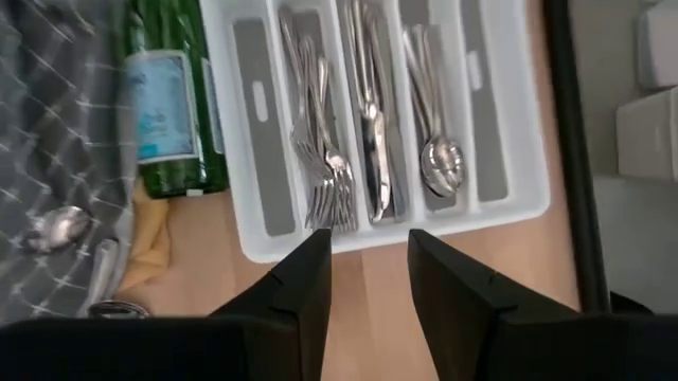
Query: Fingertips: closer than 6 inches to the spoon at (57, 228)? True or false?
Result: False.
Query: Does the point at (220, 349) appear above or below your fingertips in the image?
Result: Below.
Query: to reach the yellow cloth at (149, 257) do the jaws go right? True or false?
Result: False.
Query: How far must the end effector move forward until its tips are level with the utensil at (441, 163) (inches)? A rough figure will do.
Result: 9
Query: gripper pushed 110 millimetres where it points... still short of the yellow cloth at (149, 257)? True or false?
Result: True.
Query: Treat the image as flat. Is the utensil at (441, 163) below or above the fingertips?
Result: Above.
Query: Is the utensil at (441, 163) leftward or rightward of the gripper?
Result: right
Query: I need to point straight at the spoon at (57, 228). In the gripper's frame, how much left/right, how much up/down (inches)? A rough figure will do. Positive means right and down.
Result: [-12, 4]
